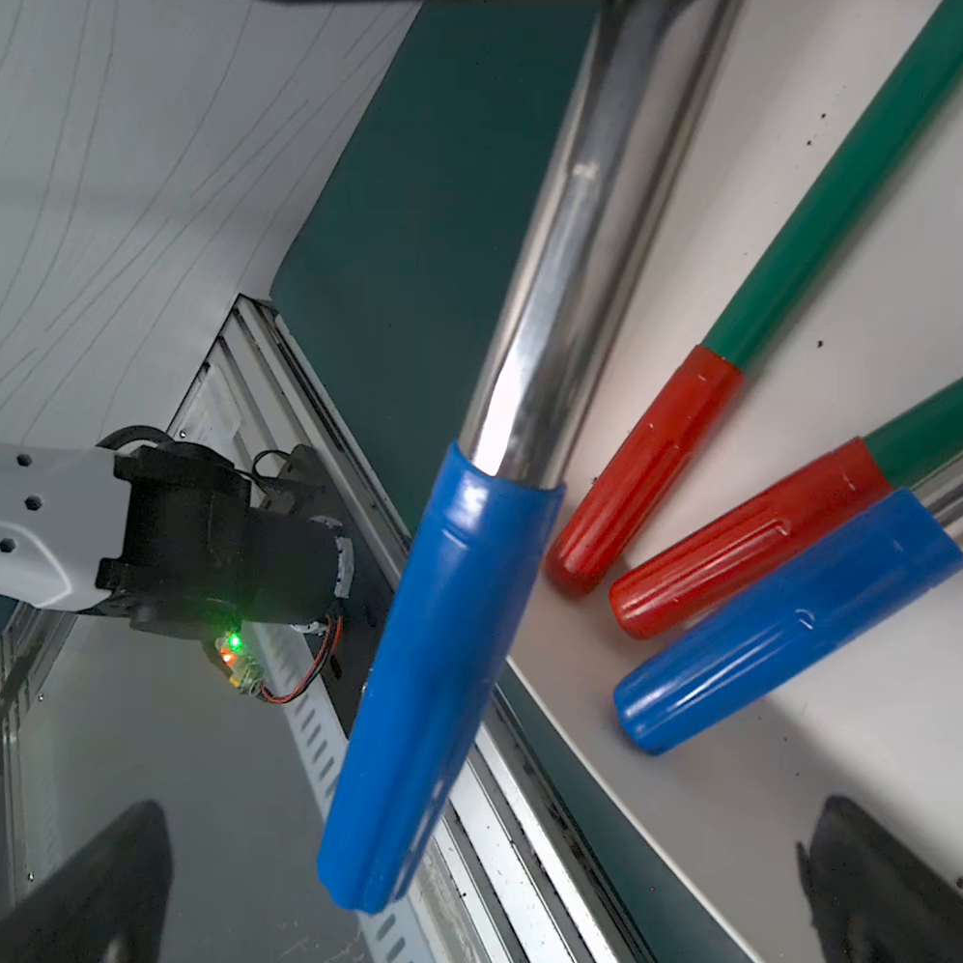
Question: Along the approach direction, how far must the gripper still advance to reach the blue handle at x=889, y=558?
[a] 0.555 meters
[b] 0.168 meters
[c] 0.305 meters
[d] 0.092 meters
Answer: d

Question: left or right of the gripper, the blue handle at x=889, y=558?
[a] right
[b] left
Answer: a

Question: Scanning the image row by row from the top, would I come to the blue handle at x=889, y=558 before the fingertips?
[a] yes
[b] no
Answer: a

